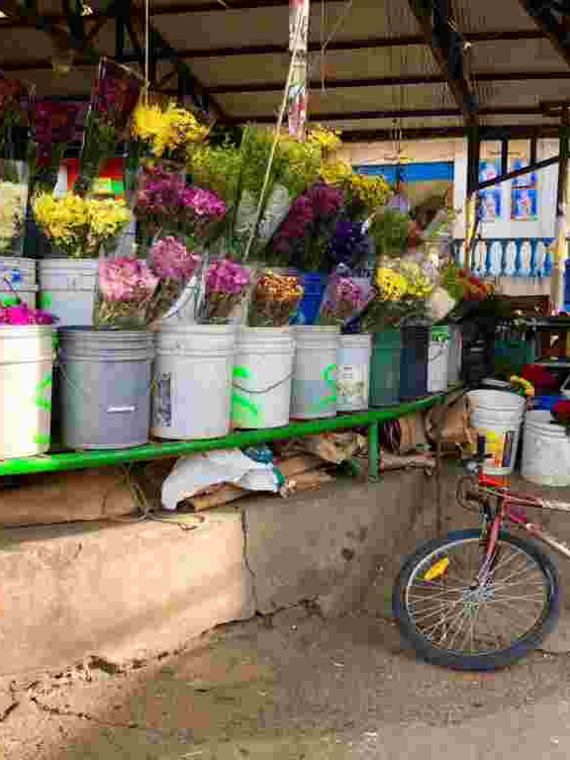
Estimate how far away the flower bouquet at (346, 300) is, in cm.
378.7
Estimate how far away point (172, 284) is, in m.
2.92
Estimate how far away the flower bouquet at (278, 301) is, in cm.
335.7
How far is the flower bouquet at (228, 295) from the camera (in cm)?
312.7
